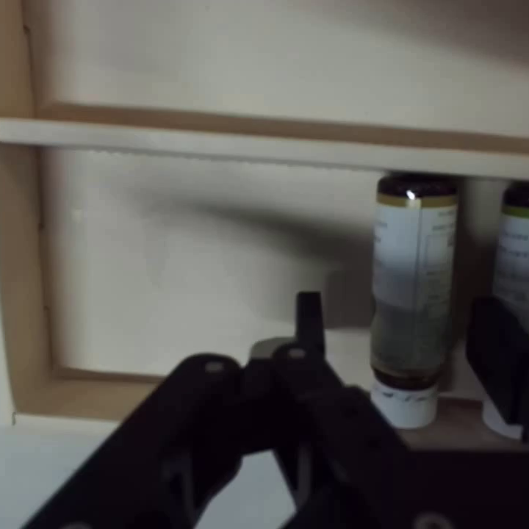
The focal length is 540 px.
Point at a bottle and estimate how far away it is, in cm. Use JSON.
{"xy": [416, 271], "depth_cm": 16.2}
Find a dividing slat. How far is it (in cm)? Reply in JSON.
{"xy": [269, 150], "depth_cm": 16.2}
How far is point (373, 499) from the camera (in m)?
0.074
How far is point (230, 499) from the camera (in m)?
0.213
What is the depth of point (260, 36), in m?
0.161
